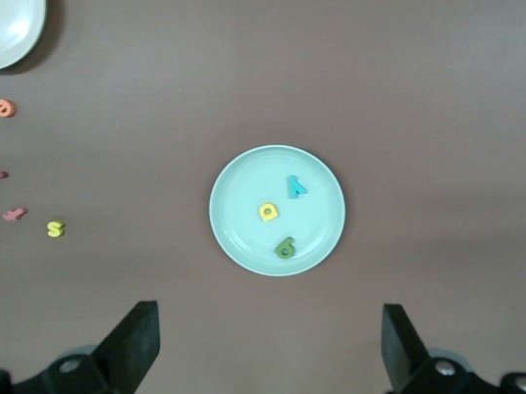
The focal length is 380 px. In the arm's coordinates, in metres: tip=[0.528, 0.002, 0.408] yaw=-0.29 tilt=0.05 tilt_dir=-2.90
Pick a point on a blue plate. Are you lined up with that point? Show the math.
Blue plate: pixel (287, 181)
Spot straight below the gripper: (300, 176)
Error right in the picture: about -0.019 m
Error up in the picture: about -0.009 m
Picture right, in the arm's axes = (cos(yaw), sin(yaw)) = (cos(-0.29), sin(-0.29)) = (0.958, -0.286)
Picture up, in the arm's axes = (-sin(yaw), cos(yaw)) = (0.286, 0.958)
Move = error right * picture right + error up * picture up = -0.019 * (0.958, -0.286) + (-0.009) * (0.286, 0.958) = (-0.021, -0.003) m
Goal = tip + move = (0.528, 0.002) + (-0.021, -0.003) = (0.507, -0.001) m
Length of the move = sqrt((-0.021)^2 + (-0.003)^2) = 0.021 m
Lined up (within 0.02 m)? 0.021 >= 0.02, so no
